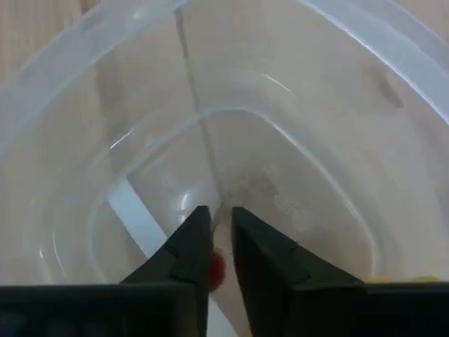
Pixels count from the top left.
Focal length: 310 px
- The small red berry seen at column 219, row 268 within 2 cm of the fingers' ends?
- no
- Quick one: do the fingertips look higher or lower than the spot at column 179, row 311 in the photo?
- higher
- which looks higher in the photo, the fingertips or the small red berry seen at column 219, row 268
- the fingertips
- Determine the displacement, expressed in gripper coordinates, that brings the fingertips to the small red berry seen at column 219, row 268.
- left by 0.2 cm, down by 3.0 cm and forward by 1.1 cm
